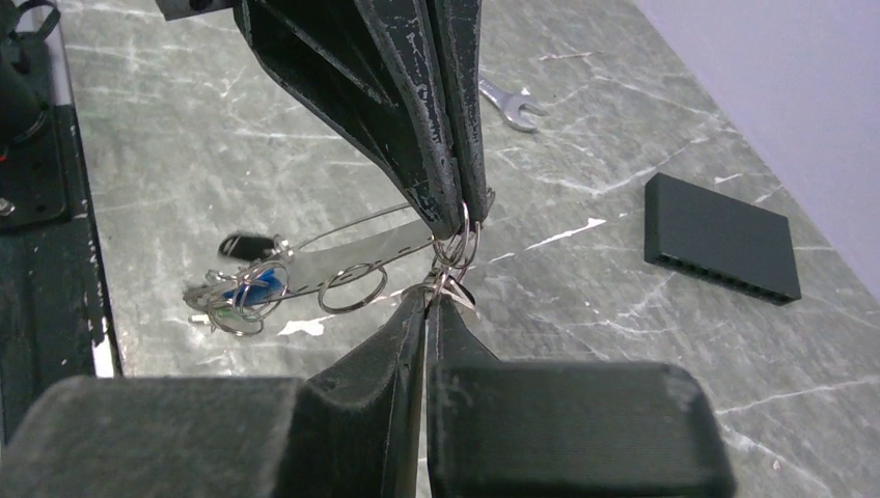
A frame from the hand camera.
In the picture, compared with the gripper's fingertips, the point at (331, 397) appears lower.
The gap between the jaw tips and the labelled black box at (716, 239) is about 16.3 inches.
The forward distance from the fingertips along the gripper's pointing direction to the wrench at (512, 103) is 14.4 inches.
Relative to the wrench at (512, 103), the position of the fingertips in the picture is lower.
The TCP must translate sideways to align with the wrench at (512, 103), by 3.0 inches right.
